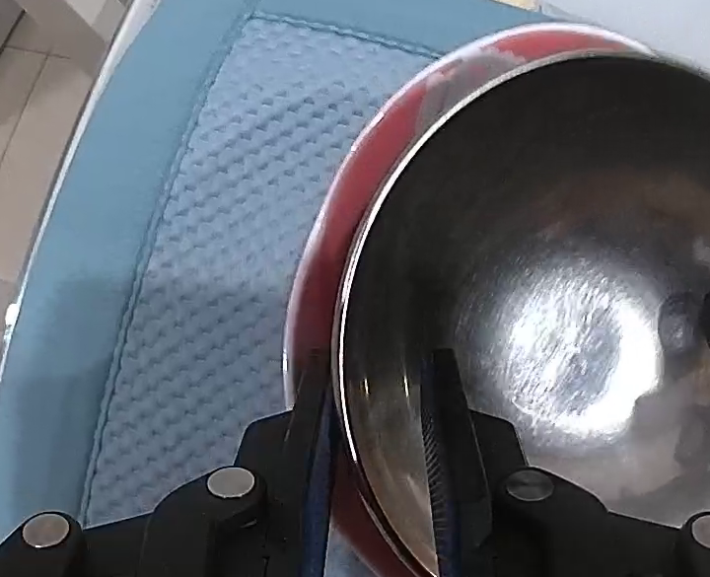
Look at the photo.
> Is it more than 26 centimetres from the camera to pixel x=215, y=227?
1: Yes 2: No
2
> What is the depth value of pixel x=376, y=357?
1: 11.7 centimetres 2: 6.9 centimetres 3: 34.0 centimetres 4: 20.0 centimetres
1
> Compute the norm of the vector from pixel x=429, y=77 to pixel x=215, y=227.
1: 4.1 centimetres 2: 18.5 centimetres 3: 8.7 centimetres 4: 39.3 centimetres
3
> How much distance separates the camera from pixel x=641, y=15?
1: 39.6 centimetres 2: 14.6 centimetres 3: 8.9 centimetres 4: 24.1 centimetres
4
